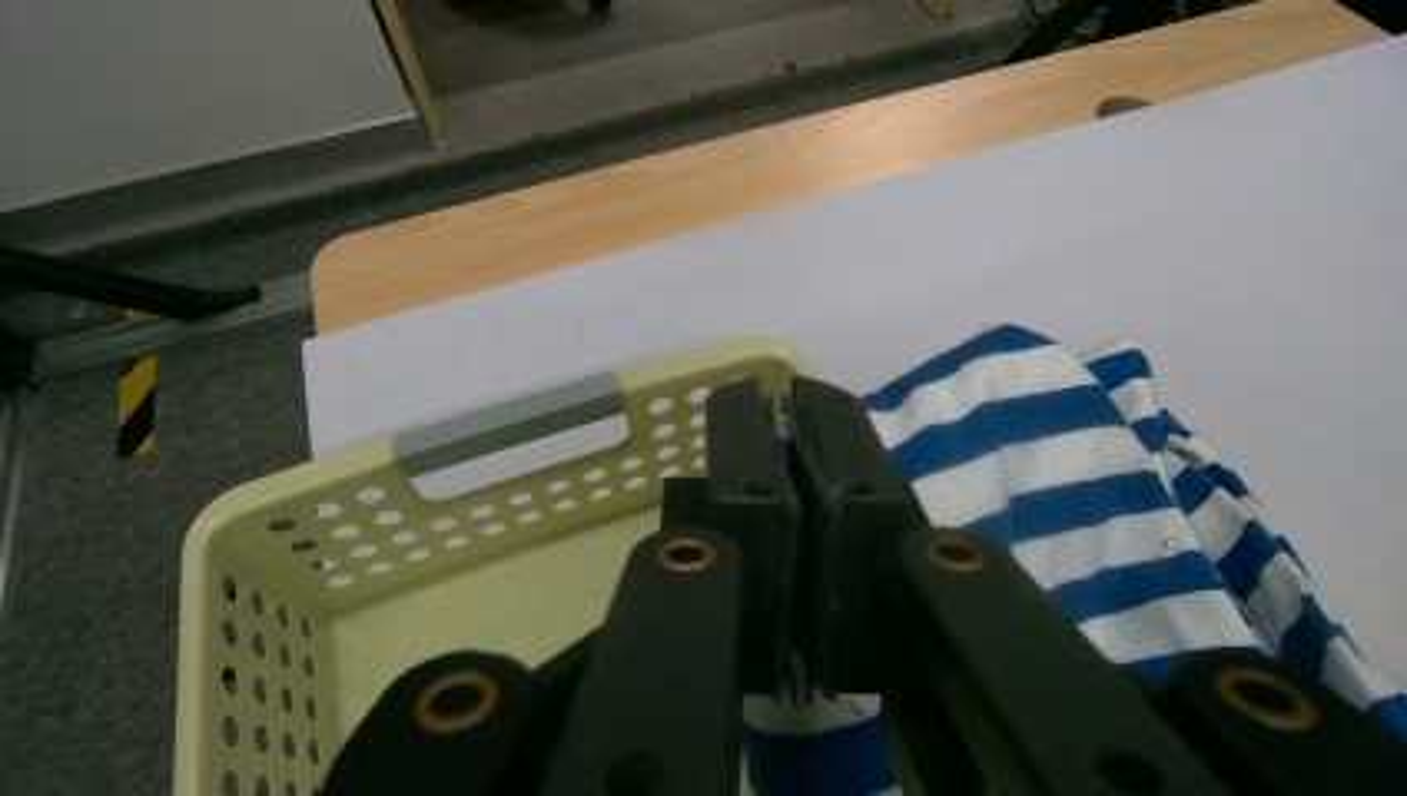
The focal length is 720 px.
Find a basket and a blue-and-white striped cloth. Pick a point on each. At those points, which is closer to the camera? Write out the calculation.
Basket: pixel (353, 572), depth ≈ 27.3 cm
Blue-and-white striped cloth: pixel (1046, 456), depth ≈ 12.6 cm
Comparison: 12.6 < 27.3
Answer: blue-and-white striped cloth
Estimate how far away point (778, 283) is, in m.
0.39
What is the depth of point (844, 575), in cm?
7.9
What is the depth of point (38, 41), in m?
1.01
